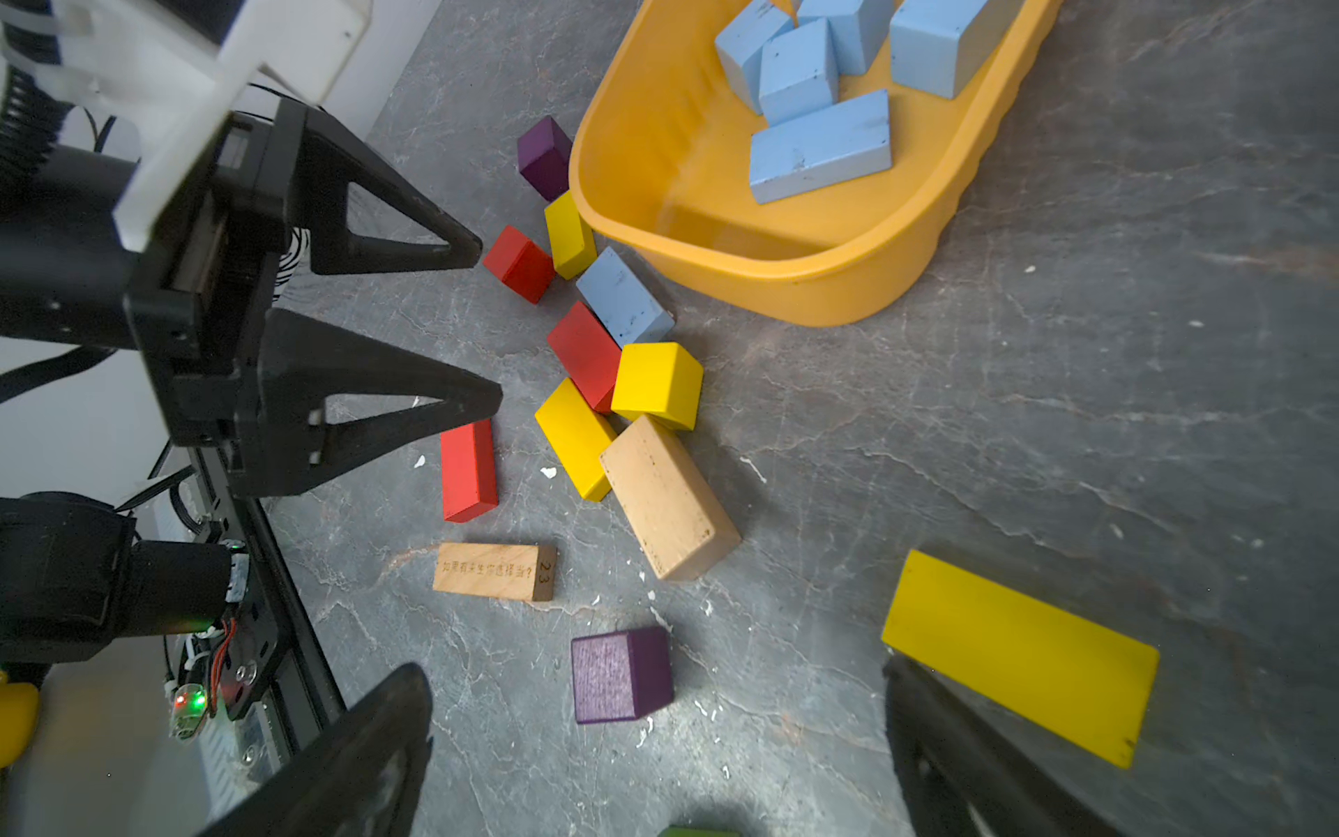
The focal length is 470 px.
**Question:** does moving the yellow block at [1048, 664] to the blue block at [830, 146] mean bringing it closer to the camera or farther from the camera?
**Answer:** Farther.

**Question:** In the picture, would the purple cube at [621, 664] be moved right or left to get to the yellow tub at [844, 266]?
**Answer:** Right.

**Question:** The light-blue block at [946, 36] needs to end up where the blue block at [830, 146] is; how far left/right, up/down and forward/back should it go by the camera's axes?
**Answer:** Left: 3.4 centimetres / down: 2.5 centimetres / forward: 2.7 centimetres.

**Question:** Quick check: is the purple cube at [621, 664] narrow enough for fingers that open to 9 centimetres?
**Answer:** Yes.

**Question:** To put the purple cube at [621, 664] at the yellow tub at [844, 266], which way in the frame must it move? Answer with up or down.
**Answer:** Up.

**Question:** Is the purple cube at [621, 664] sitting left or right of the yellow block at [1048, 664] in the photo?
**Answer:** Left.

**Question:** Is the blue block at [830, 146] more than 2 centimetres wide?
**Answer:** Yes.

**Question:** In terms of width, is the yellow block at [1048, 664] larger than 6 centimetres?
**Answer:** No.

